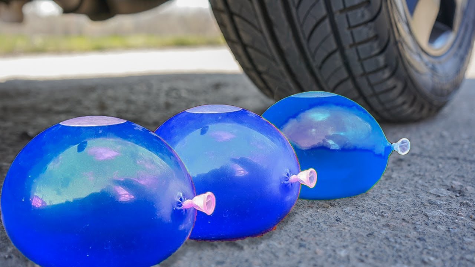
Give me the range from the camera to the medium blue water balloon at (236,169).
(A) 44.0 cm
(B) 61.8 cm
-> (B)
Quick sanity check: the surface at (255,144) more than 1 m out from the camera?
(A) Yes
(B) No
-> (B)
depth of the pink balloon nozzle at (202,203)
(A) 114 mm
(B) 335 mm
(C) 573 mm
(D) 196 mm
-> (C)
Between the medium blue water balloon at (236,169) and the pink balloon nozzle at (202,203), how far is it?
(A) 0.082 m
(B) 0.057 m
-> (B)
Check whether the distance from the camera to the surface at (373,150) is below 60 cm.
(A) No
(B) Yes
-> (A)
